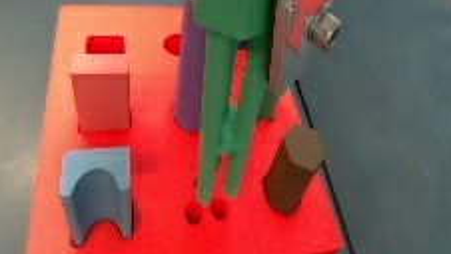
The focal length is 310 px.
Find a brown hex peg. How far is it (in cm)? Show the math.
Location: (300, 153)
Edge pixels: (273, 158), (310, 179)
Span in the image = sqrt((310 - 273)^2 + (179 - 158)^2) = 43 px
Physical span ≈ 3.0 cm
Depth = focal length * physical span / span in the image = 310 * 3.0 / 43 = 21.6 cm
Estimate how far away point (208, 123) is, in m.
0.17
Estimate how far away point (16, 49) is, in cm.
34.4
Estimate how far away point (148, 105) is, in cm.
28.1
